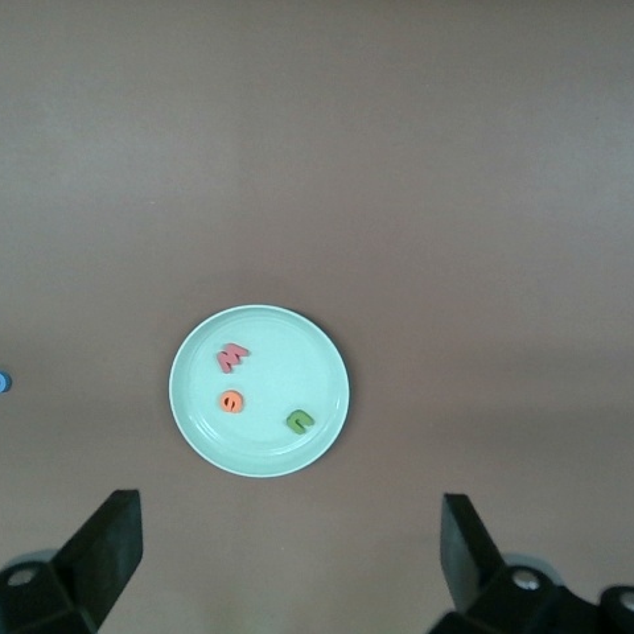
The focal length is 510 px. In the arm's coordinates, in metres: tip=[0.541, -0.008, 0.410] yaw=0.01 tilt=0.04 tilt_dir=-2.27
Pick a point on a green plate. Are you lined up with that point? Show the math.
Green plate: at (301, 344)
Going straight down, the gripper lands at: (326, 318)
Offset right in the picture ~ -0.027 m
Offset up in the picture ~ -0.029 m
Picture right, in the arm's axes = (cos(yaw), sin(yaw)) = (cos(0.01), sin(0.01)) = (1.000, 0.010)
Picture up, in the arm's axes = (-sin(yaw), cos(yaw)) = (-0.010, 1.000)
Move = offset right * picture right + offset up * picture up = -0.027 * (1.000, 0.010) + (-0.029) * (-0.010, 1.000) = (-0.027, -0.029) m
New position = tip + move = (0.541, -0.008) + (-0.027, -0.029) = (0.514, -0.037) m
Length of the move = sqrt((-0.027)**2 + (-0.029)**2) = 0.040 m
Lined up (within 0.02 m)? 0.040 >= 0.02, so no
